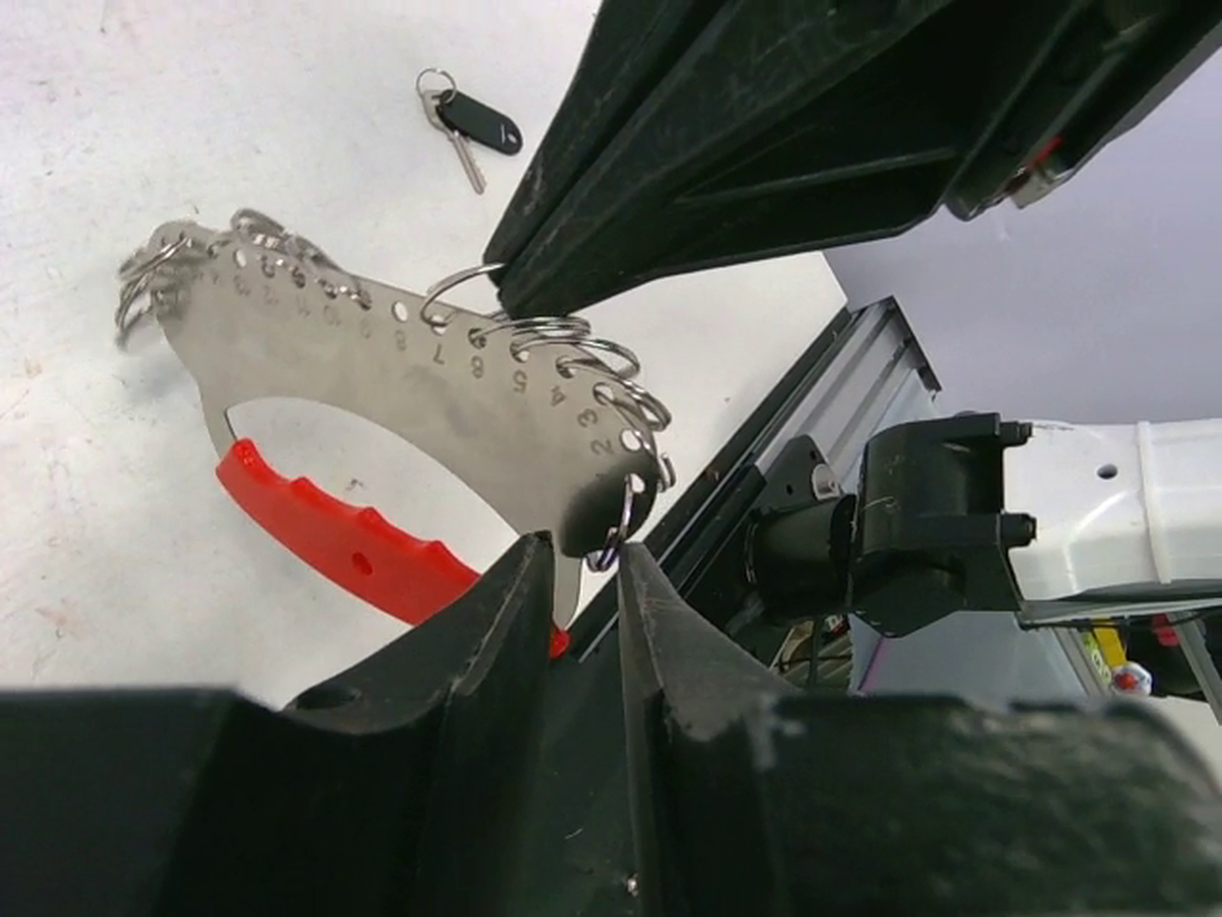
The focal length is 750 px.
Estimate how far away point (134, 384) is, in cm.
24.5
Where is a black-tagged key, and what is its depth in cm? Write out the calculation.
Location: (464, 115)
Edges: (439, 101), (520, 144)
Size in pixels = √((520 - 439)² + (144 - 101)²) = 92 px
True size ≈ 4.6 cm
Depth = focal length × true size / size in pixels = 750 × 4.6 / 92 = 37.5 cm
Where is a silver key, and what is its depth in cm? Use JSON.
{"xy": [430, 96], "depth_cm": 35.4}
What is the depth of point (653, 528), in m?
0.39
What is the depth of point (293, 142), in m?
0.30
